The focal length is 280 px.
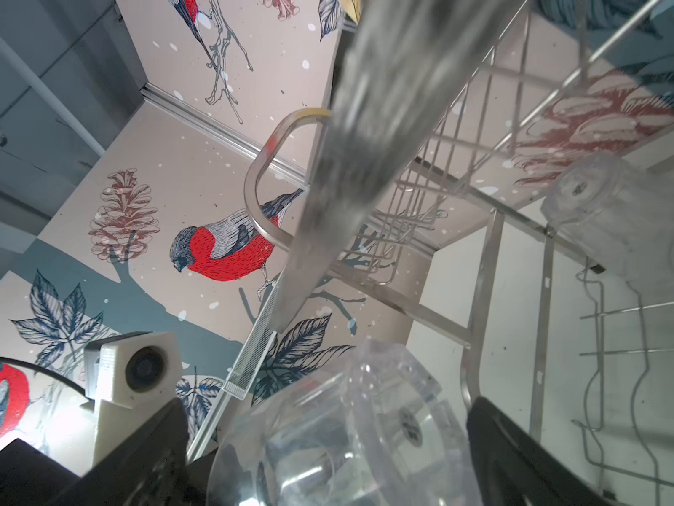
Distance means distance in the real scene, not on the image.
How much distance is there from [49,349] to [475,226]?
40.57 inches

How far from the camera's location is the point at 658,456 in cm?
24.0

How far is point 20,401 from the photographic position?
591mm

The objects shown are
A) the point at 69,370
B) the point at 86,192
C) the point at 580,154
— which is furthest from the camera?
the point at 86,192

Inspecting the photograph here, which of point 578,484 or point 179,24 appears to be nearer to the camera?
point 578,484

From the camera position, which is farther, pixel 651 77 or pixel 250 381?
pixel 250 381

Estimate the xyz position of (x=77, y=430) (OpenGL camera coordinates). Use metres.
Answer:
(-0.560, -0.357, -0.601)

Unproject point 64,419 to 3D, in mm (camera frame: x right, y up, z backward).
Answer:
(-589, -336, -600)

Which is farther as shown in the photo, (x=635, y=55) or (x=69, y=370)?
(x=69, y=370)

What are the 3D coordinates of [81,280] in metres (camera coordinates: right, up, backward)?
(-0.621, -0.062, -0.671)

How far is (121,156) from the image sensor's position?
2.478ft

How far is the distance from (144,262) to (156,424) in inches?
30.39

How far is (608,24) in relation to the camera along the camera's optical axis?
332 millimetres

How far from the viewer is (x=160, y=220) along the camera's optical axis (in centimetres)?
74.2

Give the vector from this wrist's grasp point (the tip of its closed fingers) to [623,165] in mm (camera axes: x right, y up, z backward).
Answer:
(221, 111, -126)

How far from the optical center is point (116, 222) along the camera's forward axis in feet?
2.352

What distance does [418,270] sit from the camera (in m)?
0.870

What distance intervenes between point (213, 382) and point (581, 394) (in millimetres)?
689

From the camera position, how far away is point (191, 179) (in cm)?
78.3

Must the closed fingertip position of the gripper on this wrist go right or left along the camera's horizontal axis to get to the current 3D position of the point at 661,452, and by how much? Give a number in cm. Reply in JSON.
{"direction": "right", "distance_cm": 26.7}

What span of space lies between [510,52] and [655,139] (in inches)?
8.57

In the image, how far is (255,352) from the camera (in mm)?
674

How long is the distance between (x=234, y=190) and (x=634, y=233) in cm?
79.4

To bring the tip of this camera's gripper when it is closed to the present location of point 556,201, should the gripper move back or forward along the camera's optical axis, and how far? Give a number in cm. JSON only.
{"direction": "forward", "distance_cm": 17.3}

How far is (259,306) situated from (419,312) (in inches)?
22.19

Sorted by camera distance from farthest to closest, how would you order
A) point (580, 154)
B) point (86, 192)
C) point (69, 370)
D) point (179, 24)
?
point (86, 192)
point (69, 370)
point (179, 24)
point (580, 154)

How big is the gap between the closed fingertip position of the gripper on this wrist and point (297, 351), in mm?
683
